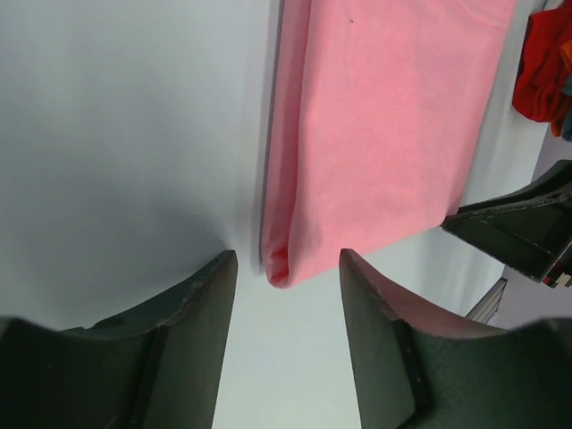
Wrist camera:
(1) In gripper-forward terms, how far away is the cloth located at column 384, row 80 from the tips? Reply in plain English.
Solution: The remaining forward travel before the fingers are even with the cloth located at column 384, row 80 is 8.3 cm.
(2) Relative to the hand, does the cloth located at column 384, row 80 fall on the left or right? Reply in plain English.
Solution: To line up with the cloth located at column 384, row 80, the gripper must shift right.
